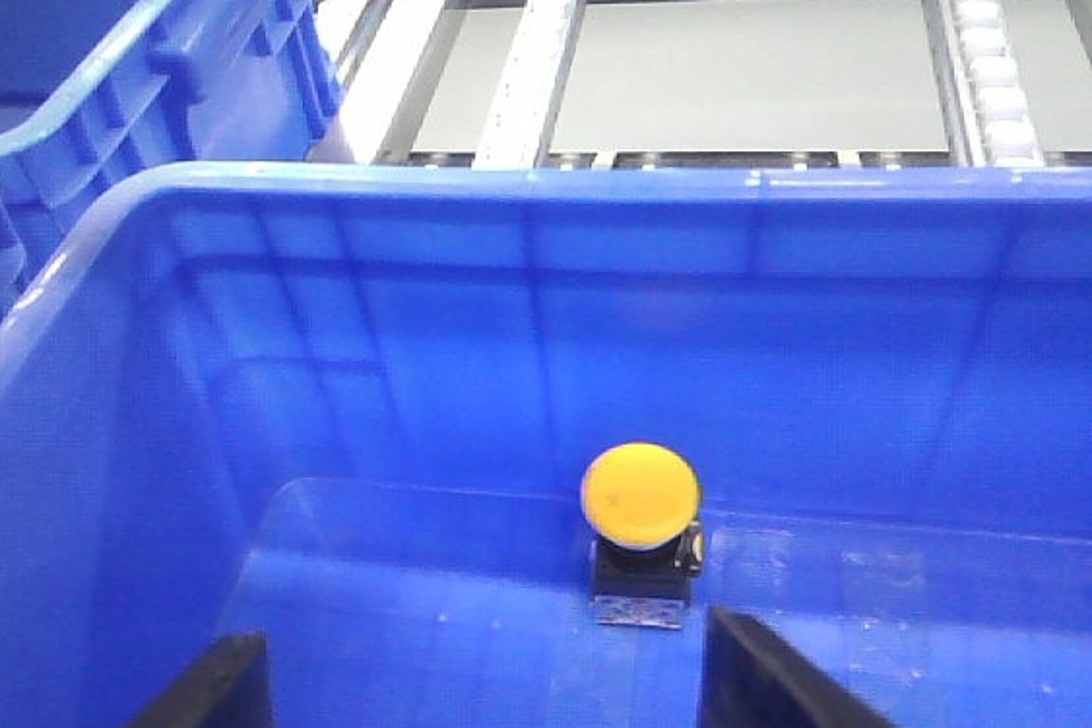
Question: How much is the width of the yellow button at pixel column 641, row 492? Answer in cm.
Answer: 3.7 centimetres

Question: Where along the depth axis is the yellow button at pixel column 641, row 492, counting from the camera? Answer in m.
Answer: 0.304 metres

